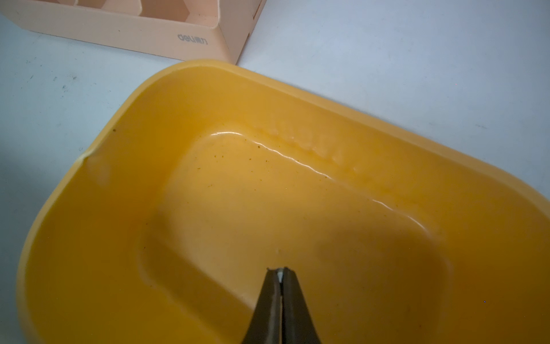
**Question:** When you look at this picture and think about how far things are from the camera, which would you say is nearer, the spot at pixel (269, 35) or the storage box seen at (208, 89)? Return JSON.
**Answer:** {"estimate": "storage box seen at (208, 89)"}

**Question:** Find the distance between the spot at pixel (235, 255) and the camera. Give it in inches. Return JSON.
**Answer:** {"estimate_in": 5.8}

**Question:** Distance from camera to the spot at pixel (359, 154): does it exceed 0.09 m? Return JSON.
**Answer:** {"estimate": true}

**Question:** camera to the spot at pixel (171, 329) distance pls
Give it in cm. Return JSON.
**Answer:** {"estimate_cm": 12.7}

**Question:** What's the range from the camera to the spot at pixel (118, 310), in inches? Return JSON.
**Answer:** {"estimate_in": 4.8}

